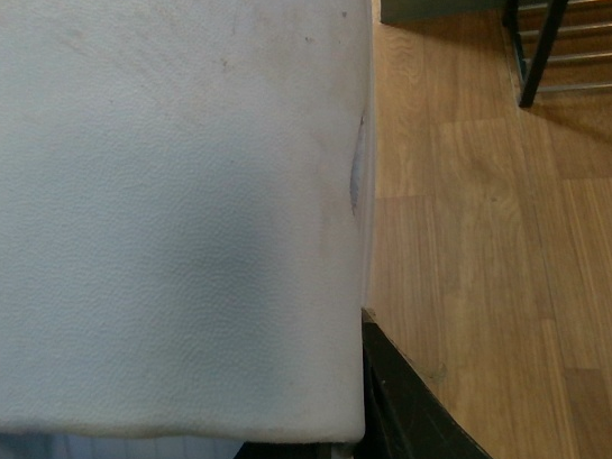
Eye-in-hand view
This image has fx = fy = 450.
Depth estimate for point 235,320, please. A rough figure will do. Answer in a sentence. Point 235,320 appears at a camera distance of 6 centimeters.
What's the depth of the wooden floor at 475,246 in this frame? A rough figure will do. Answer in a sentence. From the look of it, the wooden floor at 475,246 is 58 centimeters from the camera.
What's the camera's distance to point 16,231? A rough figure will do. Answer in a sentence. In camera coordinates, point 16,231 has a depth of 6 centimeters.
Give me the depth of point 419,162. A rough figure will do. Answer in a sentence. Point 419,162 sits 65 centimeters from the camera.
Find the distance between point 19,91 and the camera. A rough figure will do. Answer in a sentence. Looking through the camera, point 19,91 is about 7 centimeters away.
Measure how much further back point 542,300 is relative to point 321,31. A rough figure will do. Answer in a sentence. In this image, point 542,300 is behind point 321,31 by roughly 47 centimeters.
